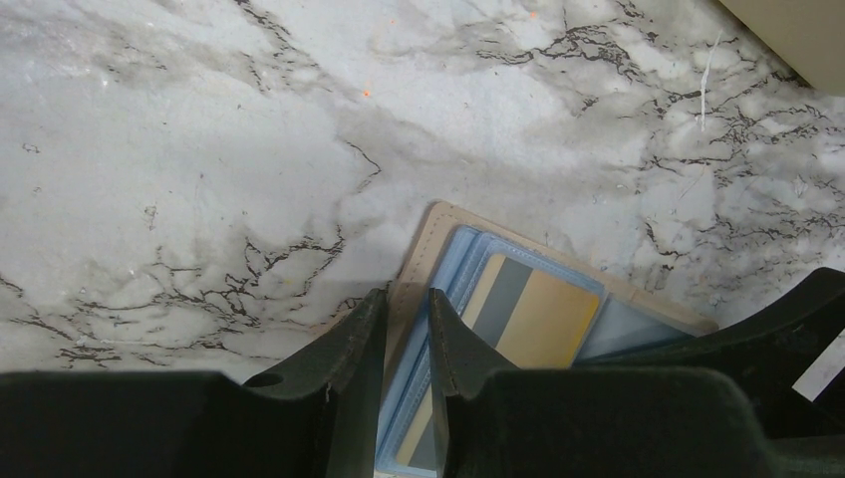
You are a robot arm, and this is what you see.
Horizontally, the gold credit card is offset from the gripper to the right.
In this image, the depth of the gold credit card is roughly 0.16m.
